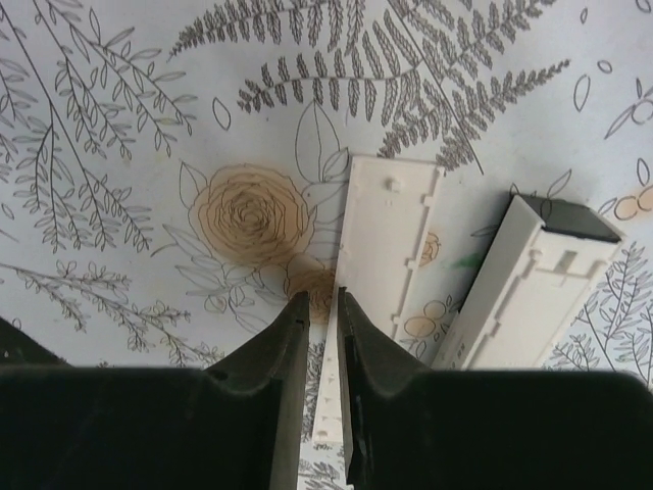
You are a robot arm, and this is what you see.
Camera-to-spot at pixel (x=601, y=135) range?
Roughly 0.122 meters
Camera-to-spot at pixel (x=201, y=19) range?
Roughly 0.106 meters
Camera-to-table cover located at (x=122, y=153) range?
Roughly 0.125 meters
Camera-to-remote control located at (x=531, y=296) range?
Roughly 0.125 meters
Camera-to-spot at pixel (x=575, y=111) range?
Roughly 0.118 meters
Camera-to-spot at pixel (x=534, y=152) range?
Roughly 0.125 meters
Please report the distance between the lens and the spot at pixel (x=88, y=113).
Roughly 0.119 meters
